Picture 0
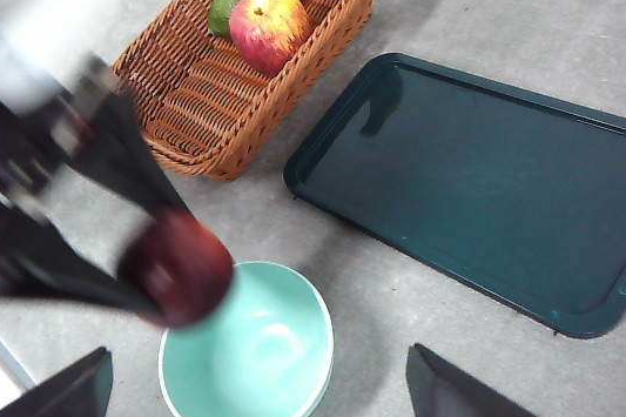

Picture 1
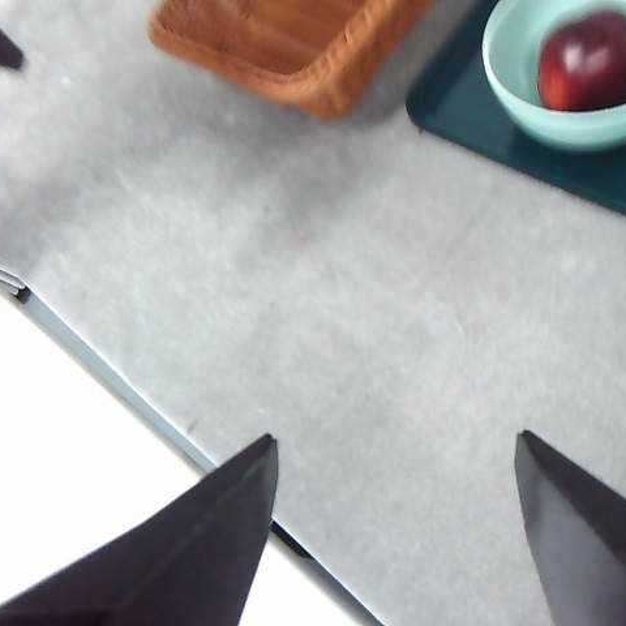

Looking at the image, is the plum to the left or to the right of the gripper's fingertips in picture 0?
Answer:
Left.
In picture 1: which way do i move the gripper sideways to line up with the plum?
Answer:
Right.
